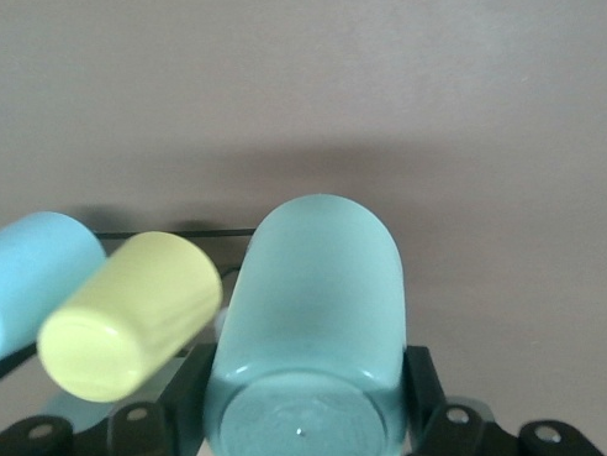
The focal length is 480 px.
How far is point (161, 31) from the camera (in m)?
0.361
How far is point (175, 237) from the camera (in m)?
0.301
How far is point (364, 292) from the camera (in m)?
0.152
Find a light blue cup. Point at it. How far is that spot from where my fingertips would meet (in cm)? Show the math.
Where the fingertips would meet: at (314, 368), depth ≈ 16.4 cm
Light blue cup: at (306, 414), depth ≈ 12.2 cm
Ahead = object depth - fingertip depth = 12.2 - 16.4 = -4.2 cm
Right of the fingertips ≈ 0.1 cm
Down from the fingertips ≈ -0.3 cm
Total distance = sqrt(ahead^2 + right^2 + down^2) = sqrt((-4.2)^2 + 0.1^2 + (-0.3)^2) = 4.2 cm
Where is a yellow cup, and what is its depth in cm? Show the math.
Pixel: (154, 292)
Edge pixels: (91, 277), (170, 357)
Size in pixels = sqrt((170 - 91)^2 + (357 - 277)^2) = 112 px
True size ≈ 6.1 cm
Depth = focal length * true size / size in pixels = 480 * 6.1 / 112 = 26.1 cm
